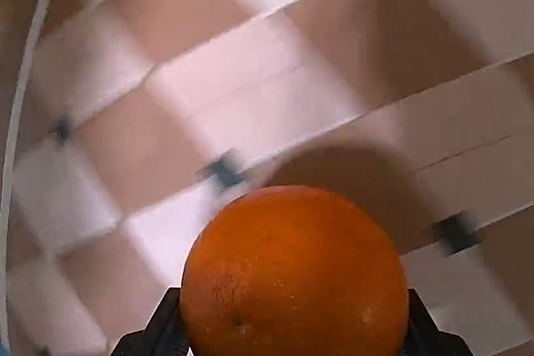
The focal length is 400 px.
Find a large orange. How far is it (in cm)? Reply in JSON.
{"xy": [294, 295], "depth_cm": 8.8}
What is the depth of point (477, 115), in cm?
13.5
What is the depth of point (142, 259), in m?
0.17
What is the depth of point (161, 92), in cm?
16.2
